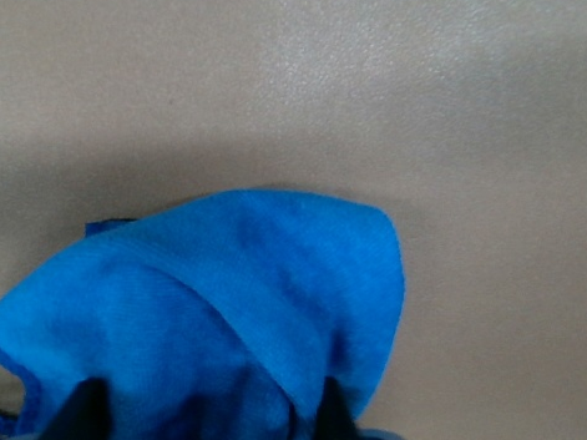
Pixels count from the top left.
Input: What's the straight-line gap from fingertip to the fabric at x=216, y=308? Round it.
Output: 5 cm
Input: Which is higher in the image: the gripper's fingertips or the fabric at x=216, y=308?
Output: the fabric at x=216, y=308
